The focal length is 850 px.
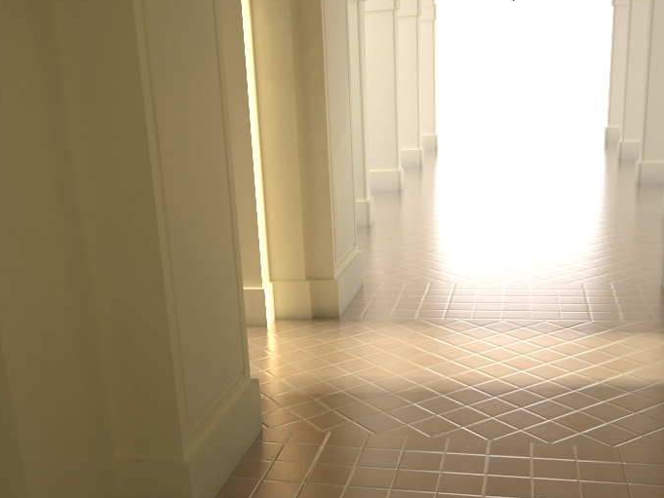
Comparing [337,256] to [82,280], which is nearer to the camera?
[82,280]

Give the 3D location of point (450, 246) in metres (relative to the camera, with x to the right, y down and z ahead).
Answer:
(1.74, -0.03, 12.76)

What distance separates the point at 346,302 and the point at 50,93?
5.72 meters

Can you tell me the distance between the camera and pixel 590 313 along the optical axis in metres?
9.20

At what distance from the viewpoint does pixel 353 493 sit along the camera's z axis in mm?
5529

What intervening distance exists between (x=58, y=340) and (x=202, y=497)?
1.47 meters

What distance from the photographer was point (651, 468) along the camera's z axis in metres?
5.72

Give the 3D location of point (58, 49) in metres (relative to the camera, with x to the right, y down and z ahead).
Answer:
(-1.49, -1.08, 4.71)

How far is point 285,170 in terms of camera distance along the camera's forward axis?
9199 millimetres

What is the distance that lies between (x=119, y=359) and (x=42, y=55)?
1.79m

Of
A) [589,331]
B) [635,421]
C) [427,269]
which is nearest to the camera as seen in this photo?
[635,421]

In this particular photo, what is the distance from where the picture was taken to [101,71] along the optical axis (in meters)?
4.72

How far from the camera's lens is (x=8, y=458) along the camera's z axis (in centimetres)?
423

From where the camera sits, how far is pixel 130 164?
481 cm

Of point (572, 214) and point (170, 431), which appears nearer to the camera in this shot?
point (170, 431)

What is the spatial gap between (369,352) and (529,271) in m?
3.58

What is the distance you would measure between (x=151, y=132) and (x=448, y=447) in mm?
3104

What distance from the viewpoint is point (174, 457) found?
17.0 feet

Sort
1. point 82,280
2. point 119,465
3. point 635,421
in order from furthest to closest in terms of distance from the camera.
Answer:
point 635,421 → point 119,465 → point 82,280

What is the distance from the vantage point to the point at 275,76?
29.6 feet

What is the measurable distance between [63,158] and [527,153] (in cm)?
1985

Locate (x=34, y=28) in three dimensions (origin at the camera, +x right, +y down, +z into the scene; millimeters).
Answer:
(-1540, -1134, 4480)

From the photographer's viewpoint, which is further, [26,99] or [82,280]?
[82,280]
